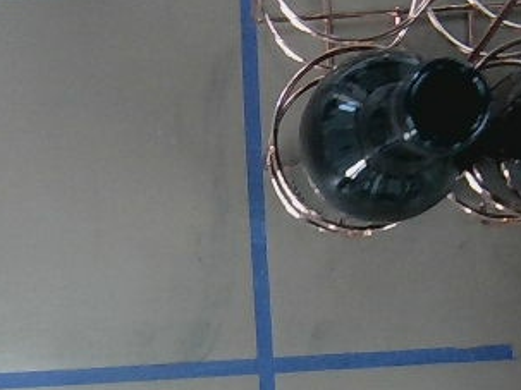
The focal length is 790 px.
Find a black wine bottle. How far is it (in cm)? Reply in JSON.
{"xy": [391, 122], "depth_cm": 24.4}
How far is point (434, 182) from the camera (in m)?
0.315
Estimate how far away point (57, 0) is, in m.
0.480
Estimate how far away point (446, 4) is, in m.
0.482
